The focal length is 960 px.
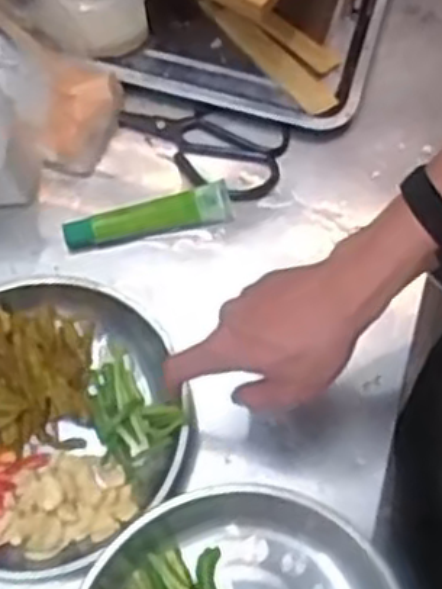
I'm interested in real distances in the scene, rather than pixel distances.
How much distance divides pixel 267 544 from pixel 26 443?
0.206 m

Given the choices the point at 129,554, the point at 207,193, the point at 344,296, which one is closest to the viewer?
the point at 344,296

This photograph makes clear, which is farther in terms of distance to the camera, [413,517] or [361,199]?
[361,199]

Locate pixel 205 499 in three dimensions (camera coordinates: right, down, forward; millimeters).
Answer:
(-11, 157, 752)

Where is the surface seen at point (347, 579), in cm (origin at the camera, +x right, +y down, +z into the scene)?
(9.8, 22.0, 75.2)

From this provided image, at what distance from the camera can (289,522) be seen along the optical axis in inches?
29.92

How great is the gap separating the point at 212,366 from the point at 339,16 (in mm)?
430

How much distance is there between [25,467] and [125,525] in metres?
0.094

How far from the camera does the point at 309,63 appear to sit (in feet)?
2.987

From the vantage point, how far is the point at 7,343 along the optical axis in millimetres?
799

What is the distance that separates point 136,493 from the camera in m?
0.759

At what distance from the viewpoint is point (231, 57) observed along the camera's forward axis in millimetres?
919

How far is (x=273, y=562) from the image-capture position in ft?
2.485

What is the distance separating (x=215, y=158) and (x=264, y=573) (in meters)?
0.364

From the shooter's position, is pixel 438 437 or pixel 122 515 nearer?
pixel 438 437

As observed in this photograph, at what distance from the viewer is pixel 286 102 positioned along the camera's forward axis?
2.951 ft

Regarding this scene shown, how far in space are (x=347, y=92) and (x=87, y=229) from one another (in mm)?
271

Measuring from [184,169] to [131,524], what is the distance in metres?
0.321

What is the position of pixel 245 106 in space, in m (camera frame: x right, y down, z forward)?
(0.023, -0.175, 0.884)

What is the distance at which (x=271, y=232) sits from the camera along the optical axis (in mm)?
873

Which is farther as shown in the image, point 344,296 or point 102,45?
point 102,45

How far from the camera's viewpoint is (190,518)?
75.3 cm

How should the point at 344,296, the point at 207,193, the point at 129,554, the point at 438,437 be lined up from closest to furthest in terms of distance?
the point at 344,296, the point at 438,437, the point at 129,554, the point at 207,193
